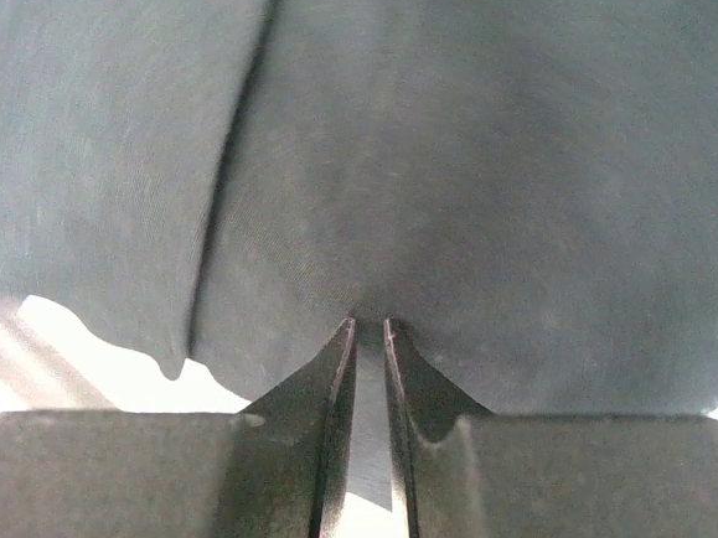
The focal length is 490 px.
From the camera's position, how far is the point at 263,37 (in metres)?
0.127

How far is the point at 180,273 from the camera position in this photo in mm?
170

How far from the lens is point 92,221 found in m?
0.169

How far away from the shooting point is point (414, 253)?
0.140 m

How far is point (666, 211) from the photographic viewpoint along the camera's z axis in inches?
4.60

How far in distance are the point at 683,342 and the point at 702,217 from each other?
34 mm

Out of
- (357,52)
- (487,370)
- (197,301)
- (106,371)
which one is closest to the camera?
(357,52)

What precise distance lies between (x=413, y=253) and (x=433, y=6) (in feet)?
0.207

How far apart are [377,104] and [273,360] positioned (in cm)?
9.3

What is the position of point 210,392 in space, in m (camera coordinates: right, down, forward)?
(-0.058, 0.048, 0.193)

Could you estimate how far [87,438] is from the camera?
3.4 centimetres

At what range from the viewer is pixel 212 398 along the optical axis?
0.638 feet

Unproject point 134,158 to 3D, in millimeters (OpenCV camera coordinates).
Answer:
(-71, -35, 155)

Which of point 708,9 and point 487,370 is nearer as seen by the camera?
point 708,9

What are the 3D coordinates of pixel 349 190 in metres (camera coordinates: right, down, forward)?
(-0.003, -0.022, 0.138)

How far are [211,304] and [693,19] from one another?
0.514ft

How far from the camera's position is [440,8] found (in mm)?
112

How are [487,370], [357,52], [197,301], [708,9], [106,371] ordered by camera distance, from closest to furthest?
1. [708,9]
2. [357,52]
3. [487,370]
4. [197,301]
5. [106,371]

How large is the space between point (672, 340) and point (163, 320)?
0.166 meters

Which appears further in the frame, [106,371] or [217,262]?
[106,371]

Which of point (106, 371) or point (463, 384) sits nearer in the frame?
point (463, 384)

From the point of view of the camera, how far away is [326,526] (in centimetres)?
7.6

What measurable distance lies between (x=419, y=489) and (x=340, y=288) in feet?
0.332
